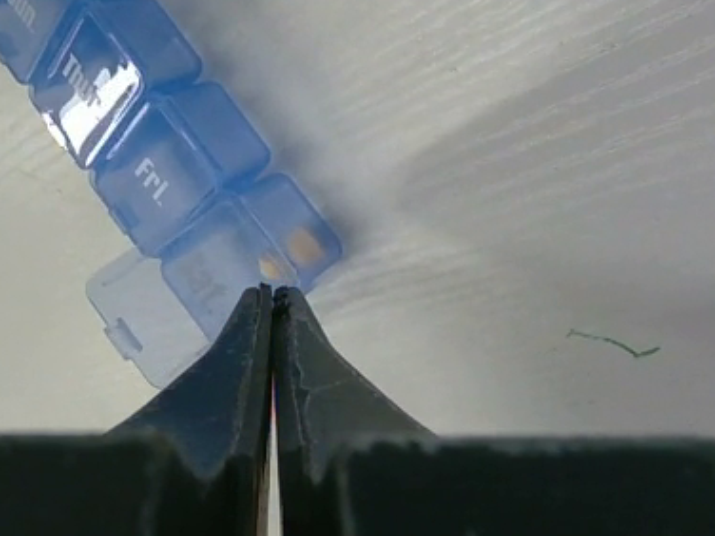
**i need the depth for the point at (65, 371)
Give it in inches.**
Maybe 10.9 inches.

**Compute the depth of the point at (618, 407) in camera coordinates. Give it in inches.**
About 6.3 inches.

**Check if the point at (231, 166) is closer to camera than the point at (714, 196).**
No

